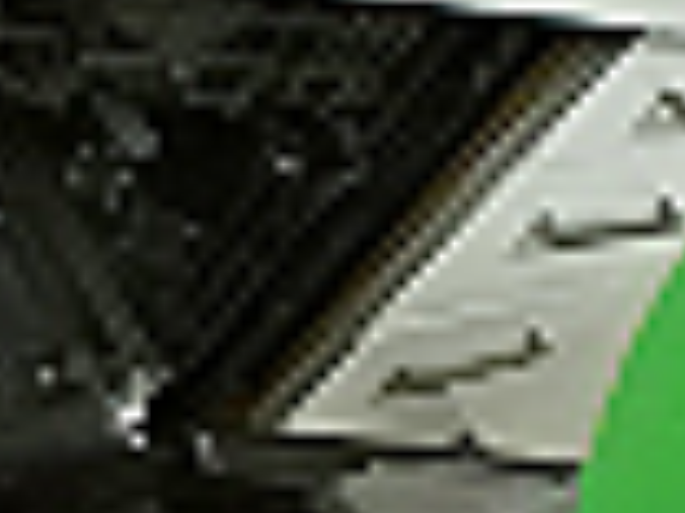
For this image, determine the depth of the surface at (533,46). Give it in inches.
The camera is 35.5 in from the surface at (533,46).
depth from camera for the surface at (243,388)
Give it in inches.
About 46.5 in.
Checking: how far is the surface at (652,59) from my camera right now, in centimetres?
Maybe 91.4 cm.
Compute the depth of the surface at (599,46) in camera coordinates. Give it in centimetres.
Estimated at 88.1 cm.
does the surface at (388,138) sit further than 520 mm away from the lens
Yes
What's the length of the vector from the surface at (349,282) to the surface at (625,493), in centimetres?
The distance is about 94.6 cm.
